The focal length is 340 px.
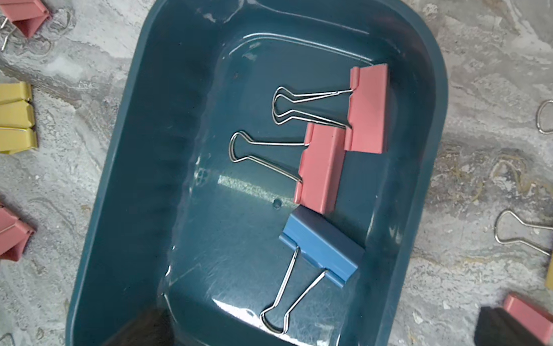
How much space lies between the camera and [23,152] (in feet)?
1.020

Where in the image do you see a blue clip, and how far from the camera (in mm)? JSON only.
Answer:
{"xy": [319, 248], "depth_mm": 213}

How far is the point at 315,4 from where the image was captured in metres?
0.179

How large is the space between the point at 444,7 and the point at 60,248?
1.092ft

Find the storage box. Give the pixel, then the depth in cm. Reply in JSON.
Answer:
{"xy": [109, 202], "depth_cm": 20.5}

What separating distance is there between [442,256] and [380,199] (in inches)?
2.01

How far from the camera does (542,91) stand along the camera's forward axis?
0.592ft

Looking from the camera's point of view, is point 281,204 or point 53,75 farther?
point 53,75

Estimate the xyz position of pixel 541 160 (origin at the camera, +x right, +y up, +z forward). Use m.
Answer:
(0.162, 0.006, 0.184)

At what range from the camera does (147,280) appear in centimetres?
25.0

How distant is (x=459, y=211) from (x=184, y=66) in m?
0.191

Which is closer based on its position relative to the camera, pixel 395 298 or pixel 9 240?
pixel 395 298

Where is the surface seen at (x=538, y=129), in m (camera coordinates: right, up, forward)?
(0.161, 0.024, 0.183)

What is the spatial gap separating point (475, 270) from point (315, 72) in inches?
6.18

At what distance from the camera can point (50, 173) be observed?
303 mm

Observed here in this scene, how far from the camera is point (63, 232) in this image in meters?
0.301

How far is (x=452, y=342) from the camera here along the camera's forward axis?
0.208 metres

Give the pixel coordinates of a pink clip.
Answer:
[531,318]

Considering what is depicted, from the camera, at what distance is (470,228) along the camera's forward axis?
0.200m
